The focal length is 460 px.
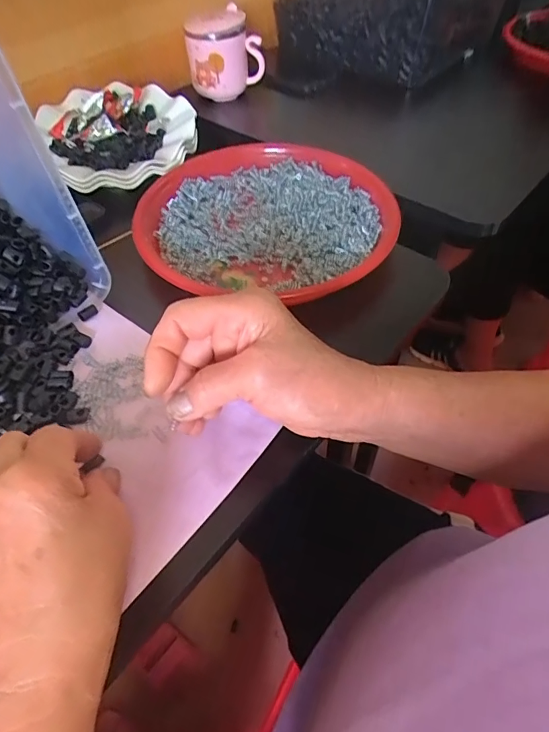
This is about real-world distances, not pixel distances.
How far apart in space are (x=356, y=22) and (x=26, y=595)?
725 millimetres

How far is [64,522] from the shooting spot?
0.663 ft

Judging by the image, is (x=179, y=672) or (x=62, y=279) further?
(x=179, y=672)

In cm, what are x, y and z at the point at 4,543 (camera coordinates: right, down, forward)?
(-11.6, 7.6, 19.8)

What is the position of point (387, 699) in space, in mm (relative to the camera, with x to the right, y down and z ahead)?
(56, 166, 230)

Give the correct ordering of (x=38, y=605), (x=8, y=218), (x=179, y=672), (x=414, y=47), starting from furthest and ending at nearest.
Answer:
(x=179, y=672) → (x=414, y=47) → (x=8, y=218) → (x=38, y=605)

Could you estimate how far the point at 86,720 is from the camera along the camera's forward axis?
0.178 metres

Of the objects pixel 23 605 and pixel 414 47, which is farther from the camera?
pixel 414 47

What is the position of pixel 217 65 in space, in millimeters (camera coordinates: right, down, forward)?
(-72, -381, 584)

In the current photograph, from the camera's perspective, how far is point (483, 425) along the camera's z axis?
11.25 inches

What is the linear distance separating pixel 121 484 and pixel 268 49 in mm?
773

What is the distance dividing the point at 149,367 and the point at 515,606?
21.3 centimetres

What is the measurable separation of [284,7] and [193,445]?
664mm

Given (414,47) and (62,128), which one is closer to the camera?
(62,128)

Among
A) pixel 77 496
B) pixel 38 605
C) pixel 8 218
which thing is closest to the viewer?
pixel 38 605

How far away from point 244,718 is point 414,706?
0.781 m

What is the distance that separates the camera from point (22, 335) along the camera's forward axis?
350 mm

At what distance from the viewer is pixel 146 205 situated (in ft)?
1.359

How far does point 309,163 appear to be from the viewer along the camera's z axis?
19.08 inches

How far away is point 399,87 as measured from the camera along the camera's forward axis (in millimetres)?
622

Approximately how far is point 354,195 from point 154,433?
30.4cm

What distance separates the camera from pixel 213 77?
0.596 metres

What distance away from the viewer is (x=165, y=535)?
0.896ft
